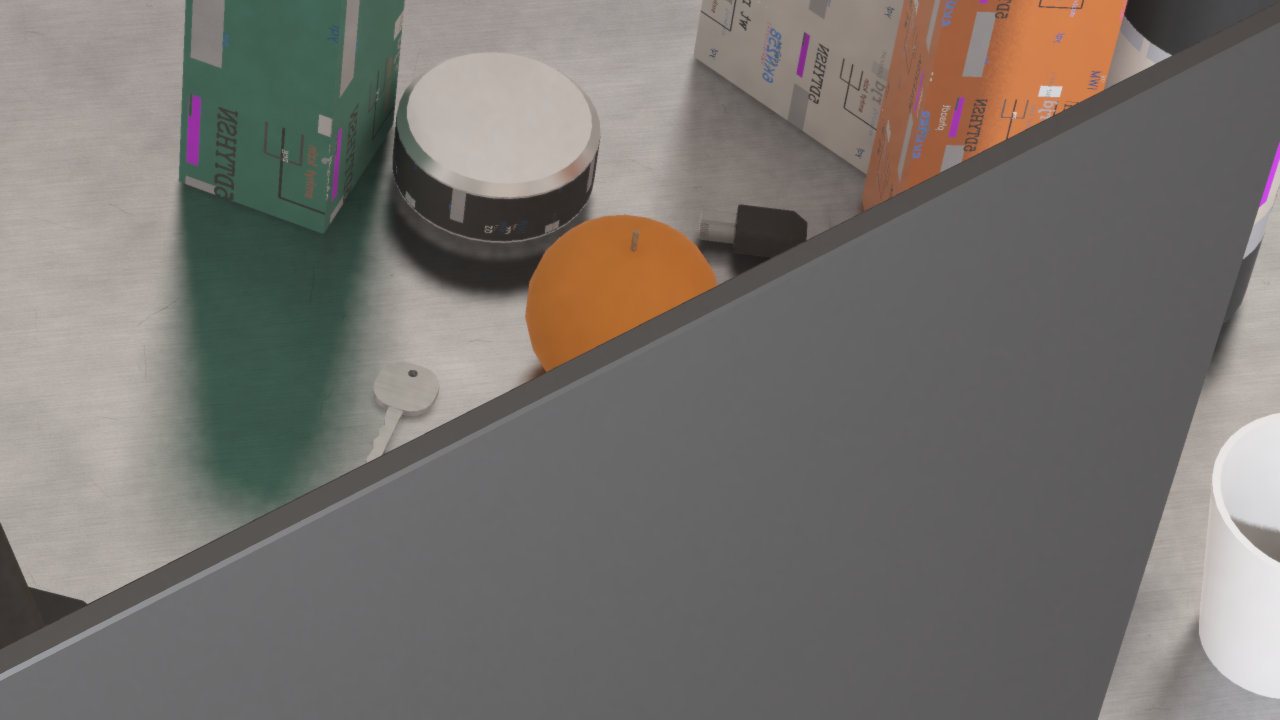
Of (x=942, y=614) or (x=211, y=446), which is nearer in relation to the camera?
(x=942, y=614)

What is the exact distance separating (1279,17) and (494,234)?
1.996 ft

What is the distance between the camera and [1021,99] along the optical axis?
5.328 ft

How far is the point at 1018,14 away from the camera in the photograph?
1.590 metres

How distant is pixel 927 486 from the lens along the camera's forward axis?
47.14 inches

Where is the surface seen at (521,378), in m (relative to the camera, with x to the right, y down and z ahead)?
(-0.048, 0.007, 1.670)

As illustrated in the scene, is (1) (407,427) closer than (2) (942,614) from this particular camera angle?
No

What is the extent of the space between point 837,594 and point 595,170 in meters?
0.556

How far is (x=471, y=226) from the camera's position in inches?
67.21

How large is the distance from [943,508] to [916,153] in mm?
448

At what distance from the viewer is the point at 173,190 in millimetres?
1719

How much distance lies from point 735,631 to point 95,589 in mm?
459

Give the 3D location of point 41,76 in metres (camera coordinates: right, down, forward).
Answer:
(-0.253, -0.120, 1.755)

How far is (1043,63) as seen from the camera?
161.0 cm

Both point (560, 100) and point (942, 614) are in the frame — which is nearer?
point (942, 614)

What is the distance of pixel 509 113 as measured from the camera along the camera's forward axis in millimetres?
1721

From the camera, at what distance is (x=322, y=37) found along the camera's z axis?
5.351ft
